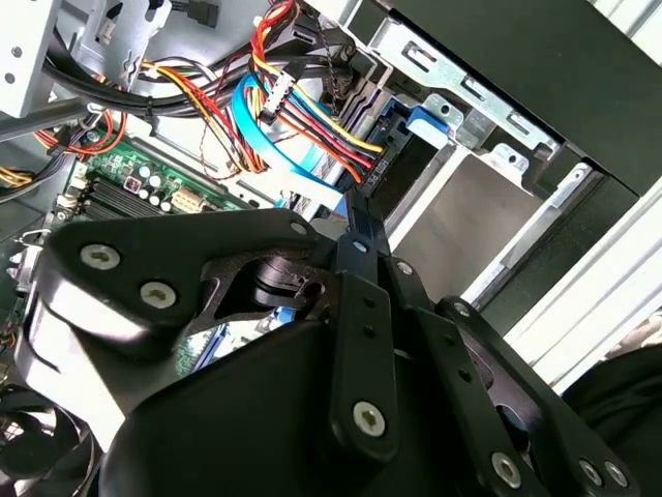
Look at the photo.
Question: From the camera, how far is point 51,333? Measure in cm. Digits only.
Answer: 7.1

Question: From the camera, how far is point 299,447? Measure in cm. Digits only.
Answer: 6.3

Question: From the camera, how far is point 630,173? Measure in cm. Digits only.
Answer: 15.6

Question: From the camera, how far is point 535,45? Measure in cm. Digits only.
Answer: 13.7

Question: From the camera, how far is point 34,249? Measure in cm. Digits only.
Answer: 31.0

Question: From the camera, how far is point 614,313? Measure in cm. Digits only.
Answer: 39.5

